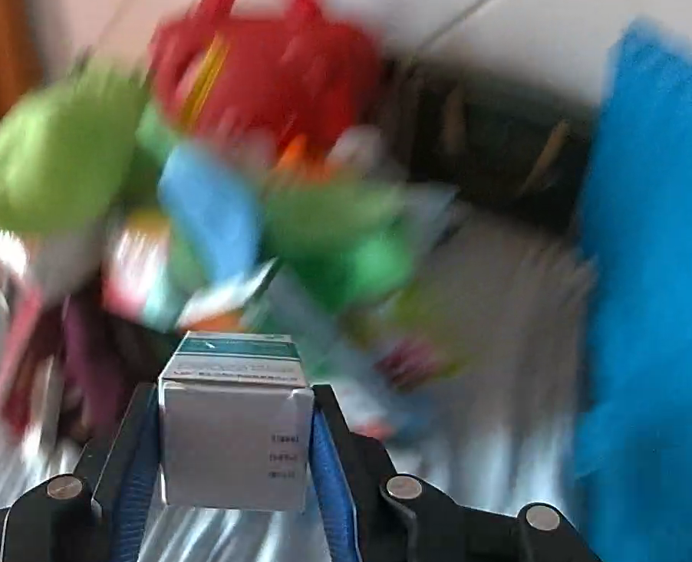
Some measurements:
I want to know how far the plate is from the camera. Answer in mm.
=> This photo doesn't show any plate.
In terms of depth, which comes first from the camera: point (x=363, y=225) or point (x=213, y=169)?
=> point (x=213, y=169)
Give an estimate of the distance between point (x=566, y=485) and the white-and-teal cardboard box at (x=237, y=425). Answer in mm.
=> approximately 292mm
